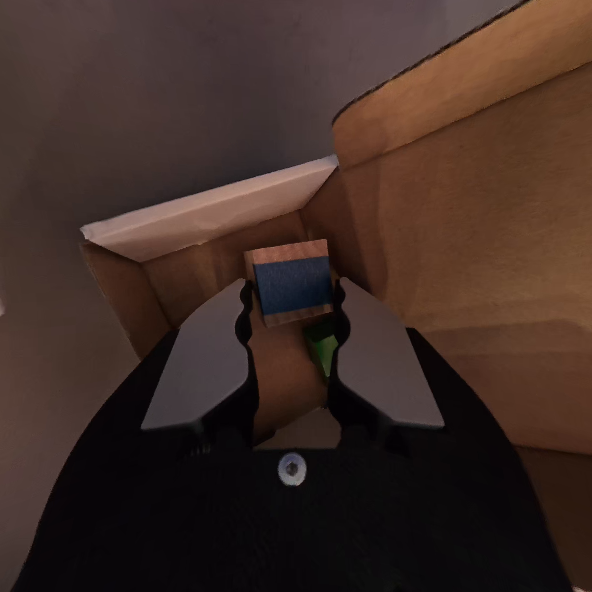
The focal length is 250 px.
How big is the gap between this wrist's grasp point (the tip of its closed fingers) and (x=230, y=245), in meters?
0.05

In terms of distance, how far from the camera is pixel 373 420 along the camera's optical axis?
65 millimetres

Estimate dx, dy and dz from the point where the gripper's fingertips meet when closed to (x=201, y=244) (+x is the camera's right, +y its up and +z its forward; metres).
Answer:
(-0.054, 0.024, 0.000)

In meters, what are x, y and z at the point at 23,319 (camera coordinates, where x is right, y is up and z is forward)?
(-0.139, -0.012, 0.127)

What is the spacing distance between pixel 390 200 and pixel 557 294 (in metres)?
0.07

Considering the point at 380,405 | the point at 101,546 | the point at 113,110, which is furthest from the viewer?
the point at 113,110

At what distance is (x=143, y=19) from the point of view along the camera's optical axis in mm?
124

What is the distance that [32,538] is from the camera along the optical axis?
0.463 ft

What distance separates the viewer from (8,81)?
4.45 inches

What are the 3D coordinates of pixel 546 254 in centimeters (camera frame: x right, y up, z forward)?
(8.6, 1.4, 8.5)

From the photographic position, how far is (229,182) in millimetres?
147

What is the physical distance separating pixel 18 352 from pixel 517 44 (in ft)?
0.76

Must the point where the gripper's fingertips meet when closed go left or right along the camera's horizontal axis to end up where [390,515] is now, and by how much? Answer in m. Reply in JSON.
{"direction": "right", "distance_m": 0.018}

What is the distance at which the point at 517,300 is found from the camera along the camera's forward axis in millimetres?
94

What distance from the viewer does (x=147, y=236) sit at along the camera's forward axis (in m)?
0.10

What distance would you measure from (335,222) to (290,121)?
0.251 ft

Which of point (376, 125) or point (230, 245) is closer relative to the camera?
point (376, 125)

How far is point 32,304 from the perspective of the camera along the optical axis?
0.13 metres

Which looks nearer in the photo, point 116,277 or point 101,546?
point 101,546

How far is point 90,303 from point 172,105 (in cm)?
11.5

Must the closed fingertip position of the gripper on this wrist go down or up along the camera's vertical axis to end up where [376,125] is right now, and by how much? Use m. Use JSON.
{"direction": "up", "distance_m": 0.054}

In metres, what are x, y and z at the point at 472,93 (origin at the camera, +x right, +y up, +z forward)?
(0.053, 0.061, 0.075)

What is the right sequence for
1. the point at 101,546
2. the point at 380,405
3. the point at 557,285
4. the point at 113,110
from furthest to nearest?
1. the point at 113,110
2. the point at 557,285
3. the point at 380,405
4. the point at 101,546

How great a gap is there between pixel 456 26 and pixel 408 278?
0.666 feet

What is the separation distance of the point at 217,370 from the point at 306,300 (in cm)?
6.2

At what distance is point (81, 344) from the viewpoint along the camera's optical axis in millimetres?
136

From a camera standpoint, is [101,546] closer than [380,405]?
Yes
